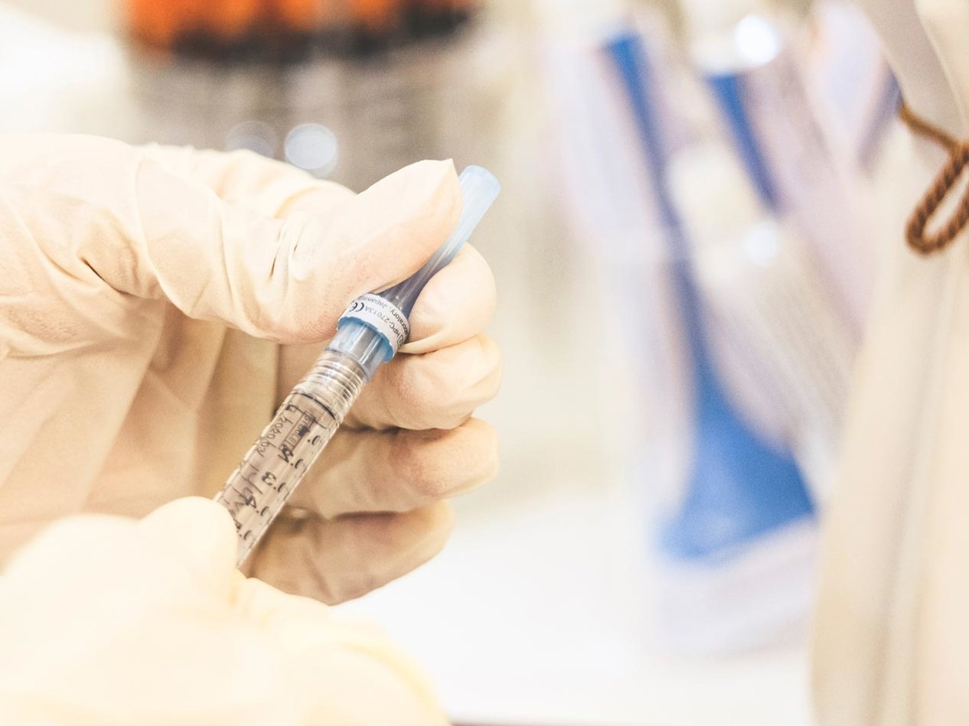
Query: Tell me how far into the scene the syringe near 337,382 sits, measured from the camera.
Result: 27.7 cm.
